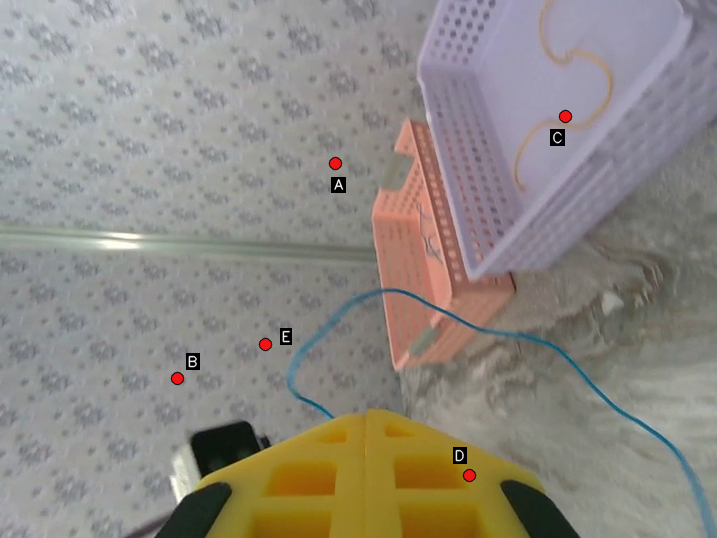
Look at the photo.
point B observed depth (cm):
80.9
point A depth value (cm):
79.5
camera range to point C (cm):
40.4
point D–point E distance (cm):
84.9
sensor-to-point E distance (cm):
88.0
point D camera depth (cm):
6.5
